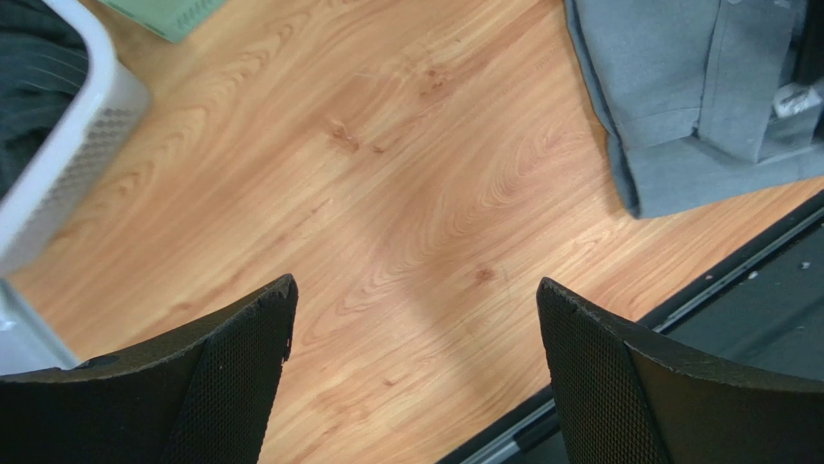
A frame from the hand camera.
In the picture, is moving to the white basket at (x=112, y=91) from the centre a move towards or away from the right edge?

away from

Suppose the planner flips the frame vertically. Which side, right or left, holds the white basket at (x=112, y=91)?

left

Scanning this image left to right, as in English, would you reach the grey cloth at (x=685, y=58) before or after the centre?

after

